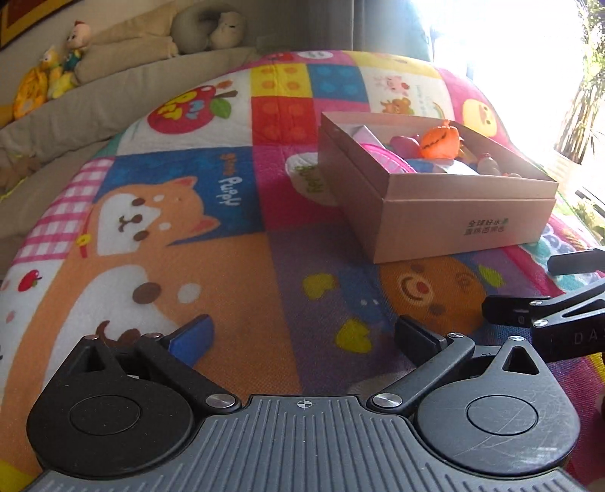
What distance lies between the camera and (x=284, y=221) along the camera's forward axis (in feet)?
0.789

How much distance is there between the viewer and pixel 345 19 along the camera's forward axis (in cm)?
60.4

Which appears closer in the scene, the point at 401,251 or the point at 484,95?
the point at 401,251

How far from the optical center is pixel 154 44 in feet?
2.550

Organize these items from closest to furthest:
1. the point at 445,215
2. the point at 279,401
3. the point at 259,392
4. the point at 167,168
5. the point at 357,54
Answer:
1. the point at 279,401
2. the point at 259,392
3. the point at 445,215
4. the point at 167,168
5. the point at 357,54

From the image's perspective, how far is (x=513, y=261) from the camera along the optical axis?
0.196m

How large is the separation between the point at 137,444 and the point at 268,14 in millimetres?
1396

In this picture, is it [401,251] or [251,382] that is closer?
[251,382]

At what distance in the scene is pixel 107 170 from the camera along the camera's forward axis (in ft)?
0.965

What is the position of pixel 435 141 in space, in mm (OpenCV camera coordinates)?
(136, -112, 255)

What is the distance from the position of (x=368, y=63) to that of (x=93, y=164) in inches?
19.89

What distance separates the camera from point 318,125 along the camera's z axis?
39.9cm

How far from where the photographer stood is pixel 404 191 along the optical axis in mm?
162

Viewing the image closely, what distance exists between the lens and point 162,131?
1.120 feet

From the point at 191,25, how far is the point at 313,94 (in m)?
0.882

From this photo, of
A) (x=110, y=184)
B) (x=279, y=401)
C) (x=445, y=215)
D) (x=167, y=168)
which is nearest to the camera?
(x=279, y=401)

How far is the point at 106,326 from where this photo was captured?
14.6 centimetres

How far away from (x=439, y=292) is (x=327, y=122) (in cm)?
20.1

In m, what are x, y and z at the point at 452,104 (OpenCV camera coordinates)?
(0.305, -0.299, 0.467)

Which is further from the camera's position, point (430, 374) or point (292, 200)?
point (292, 200)

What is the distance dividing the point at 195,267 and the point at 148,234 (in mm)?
75

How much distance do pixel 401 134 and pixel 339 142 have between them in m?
0.113

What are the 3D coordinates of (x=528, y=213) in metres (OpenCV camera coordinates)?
(0.197, -0.032, 0.189)
